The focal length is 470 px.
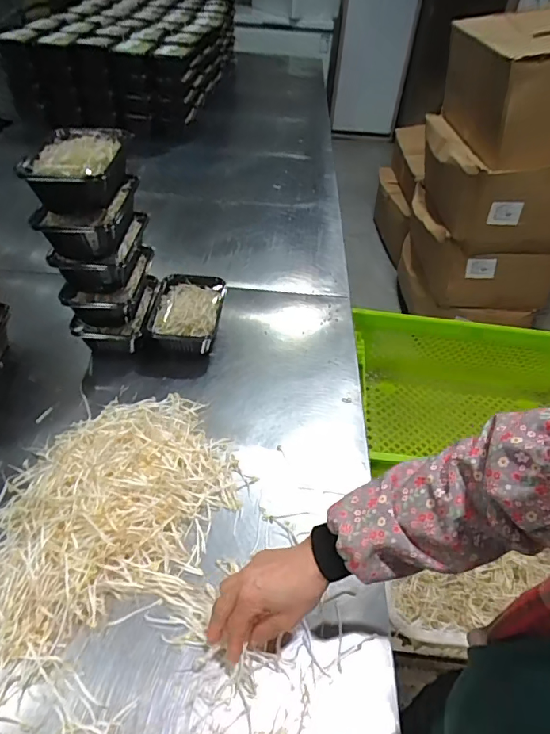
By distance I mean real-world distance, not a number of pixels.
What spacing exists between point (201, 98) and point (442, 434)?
1417 mm

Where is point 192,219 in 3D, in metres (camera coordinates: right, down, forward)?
(-0.203, -0.362, 1.150)

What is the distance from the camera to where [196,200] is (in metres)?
1.254

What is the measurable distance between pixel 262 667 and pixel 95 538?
0.236 meters

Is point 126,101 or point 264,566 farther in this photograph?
point 126,101

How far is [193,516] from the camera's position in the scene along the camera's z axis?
61.9cm

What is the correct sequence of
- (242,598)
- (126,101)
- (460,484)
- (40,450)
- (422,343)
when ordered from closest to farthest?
(460,484), (242,598), (40,450), (422,343), (126,101)

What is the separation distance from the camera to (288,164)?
1.466 meters

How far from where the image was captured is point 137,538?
0.570m

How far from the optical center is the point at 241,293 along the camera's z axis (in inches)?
40.37

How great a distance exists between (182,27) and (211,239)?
1.030 metres

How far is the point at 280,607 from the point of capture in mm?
456

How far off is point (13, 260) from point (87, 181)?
1.274 m

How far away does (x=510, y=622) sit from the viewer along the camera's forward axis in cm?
29.7

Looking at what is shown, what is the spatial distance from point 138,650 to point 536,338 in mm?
1026

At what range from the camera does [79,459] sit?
60.3cm

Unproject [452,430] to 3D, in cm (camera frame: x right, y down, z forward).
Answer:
(41.2, 14.8, 107.5)

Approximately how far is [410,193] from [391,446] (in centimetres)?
171.4

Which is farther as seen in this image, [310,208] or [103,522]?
[310,208]

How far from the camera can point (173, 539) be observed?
0.590 metres

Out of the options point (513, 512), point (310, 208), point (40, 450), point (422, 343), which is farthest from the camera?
point (310, 208)

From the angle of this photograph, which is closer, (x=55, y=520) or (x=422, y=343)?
(x=55, y=520)

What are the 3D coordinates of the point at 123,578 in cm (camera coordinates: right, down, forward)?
(-17.8, 24.8, 54.9)
